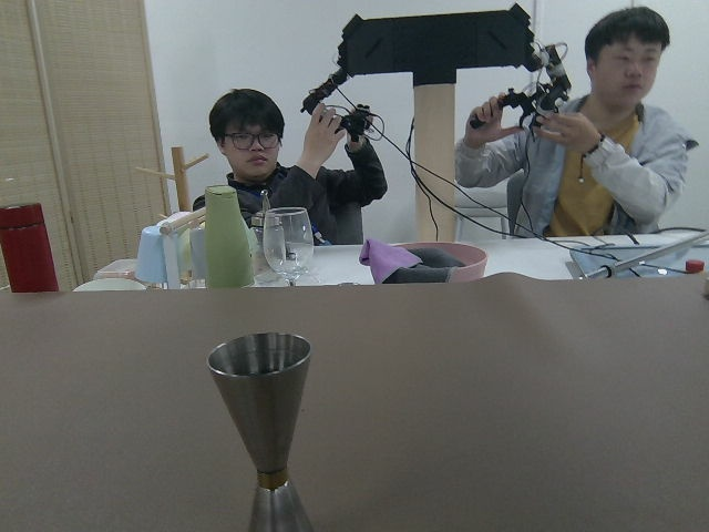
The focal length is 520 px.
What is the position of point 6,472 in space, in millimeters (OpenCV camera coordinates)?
(-235, 137, 344)

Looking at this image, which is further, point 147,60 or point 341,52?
point 147,60

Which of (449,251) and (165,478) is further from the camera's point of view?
(449,251)

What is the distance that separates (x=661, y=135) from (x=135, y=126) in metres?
1.799

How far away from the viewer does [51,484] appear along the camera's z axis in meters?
0.330

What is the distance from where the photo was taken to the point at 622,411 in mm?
373

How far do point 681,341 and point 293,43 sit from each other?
7.500ft

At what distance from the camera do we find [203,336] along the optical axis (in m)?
0.553

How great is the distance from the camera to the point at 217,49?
2.414 m

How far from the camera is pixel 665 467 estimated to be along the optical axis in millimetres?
314

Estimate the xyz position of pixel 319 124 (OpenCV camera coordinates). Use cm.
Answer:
(-8.8, -35.8, 127.9)

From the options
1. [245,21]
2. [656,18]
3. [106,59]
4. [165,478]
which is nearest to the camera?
[165,478]

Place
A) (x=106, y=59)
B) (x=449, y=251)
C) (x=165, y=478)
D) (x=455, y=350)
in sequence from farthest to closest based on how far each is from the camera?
(x=106, y=59) > (x=449, y=251) > (x=455, y=350) > (x=165, y=478)

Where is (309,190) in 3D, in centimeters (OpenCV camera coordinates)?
(-11.7, -20.3, 132.6)

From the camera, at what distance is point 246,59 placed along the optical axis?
2.416 metres

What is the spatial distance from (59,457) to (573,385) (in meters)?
0.387

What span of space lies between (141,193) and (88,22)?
0.627 meters

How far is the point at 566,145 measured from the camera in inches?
50.76

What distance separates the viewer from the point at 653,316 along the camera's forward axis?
1.764 feet

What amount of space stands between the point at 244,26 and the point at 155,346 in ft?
7.293

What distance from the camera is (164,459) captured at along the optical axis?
0.349m

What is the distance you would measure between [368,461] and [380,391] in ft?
0.295

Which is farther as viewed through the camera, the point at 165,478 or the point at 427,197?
the point at 427,197
